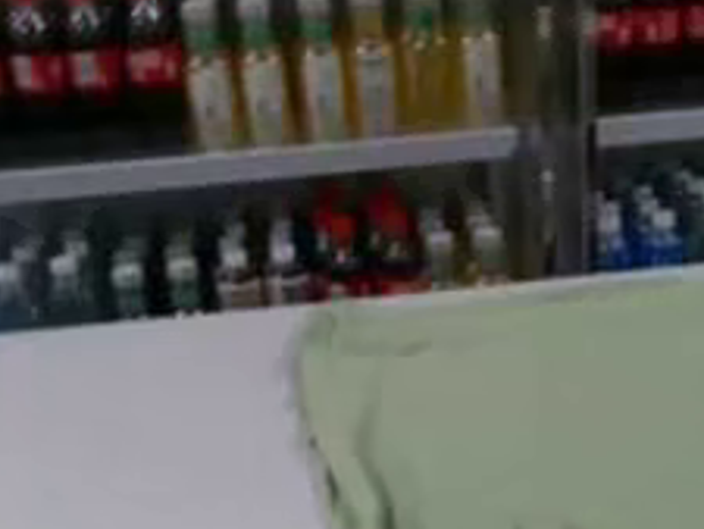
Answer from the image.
depth to the spot at x=326, y=411 - 48 cm
depth to the spot at x=295, y=339 - 58 cm
depth to the spot at x=596, y=474 - 42 cm
